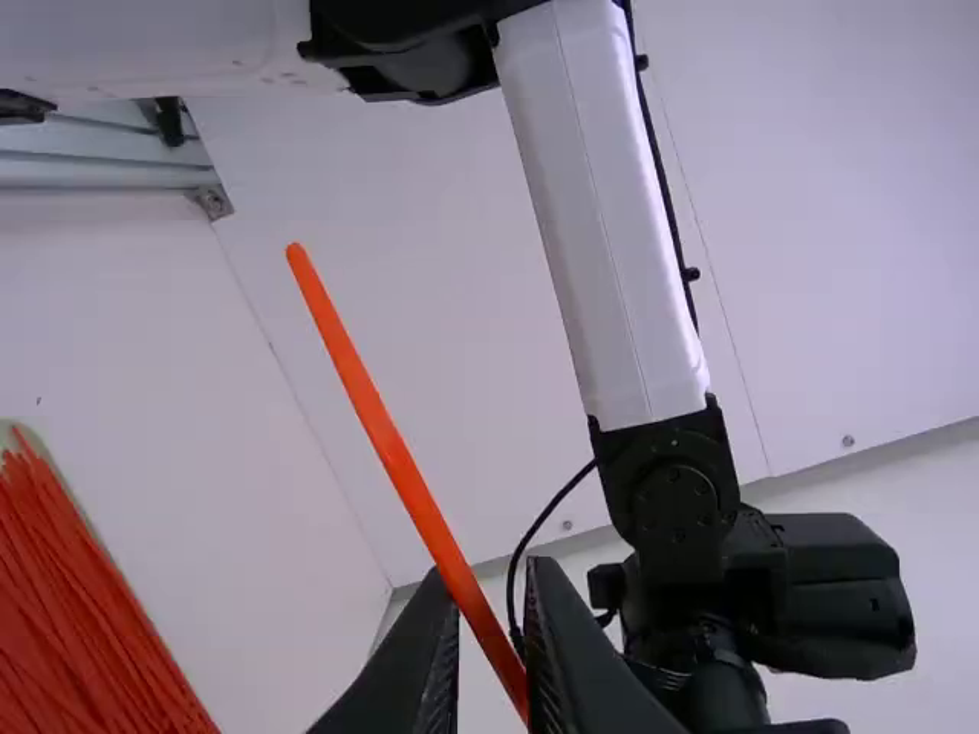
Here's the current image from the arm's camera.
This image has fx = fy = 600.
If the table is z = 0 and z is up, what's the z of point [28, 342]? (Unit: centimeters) 0.0
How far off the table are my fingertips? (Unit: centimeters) 40.3
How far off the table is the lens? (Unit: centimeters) 43.1
